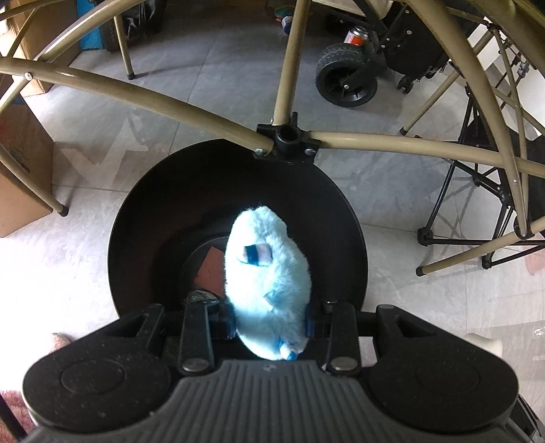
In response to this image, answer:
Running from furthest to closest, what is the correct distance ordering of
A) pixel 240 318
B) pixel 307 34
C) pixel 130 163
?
1. pixel 307 34
2. pixel 130 163
3. pixel 240 318

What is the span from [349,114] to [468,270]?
577 millimetres

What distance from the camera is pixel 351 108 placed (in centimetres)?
65.9

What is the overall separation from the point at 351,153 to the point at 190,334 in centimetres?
61.7

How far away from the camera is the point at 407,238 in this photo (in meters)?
0.56

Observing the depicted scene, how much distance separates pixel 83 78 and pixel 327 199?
0.761 feet

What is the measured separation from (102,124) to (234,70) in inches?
15.58

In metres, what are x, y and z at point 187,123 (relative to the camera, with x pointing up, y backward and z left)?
(0.072, -0.159, 0.058)

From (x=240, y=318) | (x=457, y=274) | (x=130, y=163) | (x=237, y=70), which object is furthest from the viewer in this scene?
(x=237, y=70)

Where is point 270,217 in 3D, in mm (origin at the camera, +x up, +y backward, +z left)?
(5, -130, 0)

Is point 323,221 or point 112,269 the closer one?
point 112,269

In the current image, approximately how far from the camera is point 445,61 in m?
0.57

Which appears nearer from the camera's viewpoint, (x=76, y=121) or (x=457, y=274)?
(x=76, y=121)

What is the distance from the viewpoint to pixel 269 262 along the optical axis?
0.359 feet

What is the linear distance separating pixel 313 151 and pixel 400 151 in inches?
2.81

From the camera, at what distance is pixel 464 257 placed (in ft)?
1.29

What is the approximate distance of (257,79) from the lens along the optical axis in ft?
2.06

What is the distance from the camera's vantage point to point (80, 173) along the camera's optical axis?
0.46m

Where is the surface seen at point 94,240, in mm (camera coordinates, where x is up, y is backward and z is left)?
(-26, -424, 357)

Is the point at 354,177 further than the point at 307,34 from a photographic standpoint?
No

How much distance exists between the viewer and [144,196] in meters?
0.20

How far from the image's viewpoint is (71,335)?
0.35 meters

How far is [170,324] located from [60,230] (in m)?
0.53
